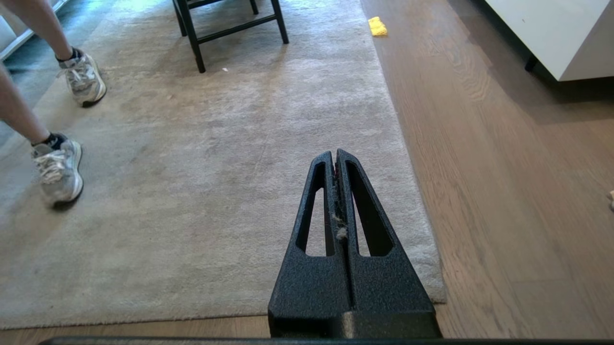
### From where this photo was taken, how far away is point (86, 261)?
81.4 centimeters

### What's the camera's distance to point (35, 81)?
138.1 centimeters

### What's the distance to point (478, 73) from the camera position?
115.7 centimeters

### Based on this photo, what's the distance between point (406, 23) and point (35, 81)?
169.0 centimeters

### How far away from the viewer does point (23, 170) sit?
104.0 centimeters

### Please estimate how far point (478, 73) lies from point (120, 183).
130.5 centimeters

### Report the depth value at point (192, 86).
124.7 centimeters

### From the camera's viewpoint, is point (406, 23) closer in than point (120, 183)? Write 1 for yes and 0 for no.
0

